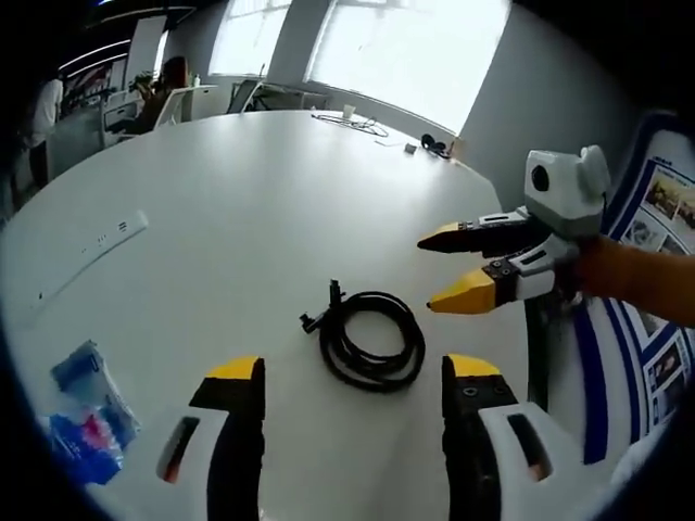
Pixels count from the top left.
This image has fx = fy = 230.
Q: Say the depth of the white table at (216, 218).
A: around 282 mm
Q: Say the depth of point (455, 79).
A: around 1400 mm
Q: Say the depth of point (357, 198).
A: around 442 mm
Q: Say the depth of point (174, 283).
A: around 192 mm
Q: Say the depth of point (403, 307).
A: around 248 mm
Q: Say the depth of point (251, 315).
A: around 204 mm
